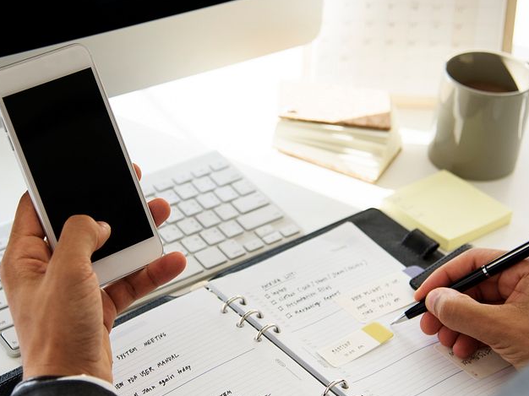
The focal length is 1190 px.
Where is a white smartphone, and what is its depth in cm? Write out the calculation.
Position in the image: (74, 154)
Edge pixels: (27, 60), (133, 269)
Apparent span = sqrt((133 - 27)^2 + (269 - 60)^2) = 234 px
Physical span: about 14.8 cm
Depth = focal length * physical span / apparent span = 1190 * 14.8 / 234 = 75.3 cm
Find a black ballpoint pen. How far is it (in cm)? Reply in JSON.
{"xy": [488, 269], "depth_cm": 77.3}
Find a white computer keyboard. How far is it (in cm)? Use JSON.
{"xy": [189, 228], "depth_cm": 87.4}
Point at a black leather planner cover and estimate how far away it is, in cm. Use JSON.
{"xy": [365, 222], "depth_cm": 88.3}
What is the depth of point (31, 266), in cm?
71.7
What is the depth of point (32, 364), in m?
0.675
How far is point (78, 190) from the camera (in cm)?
75.0
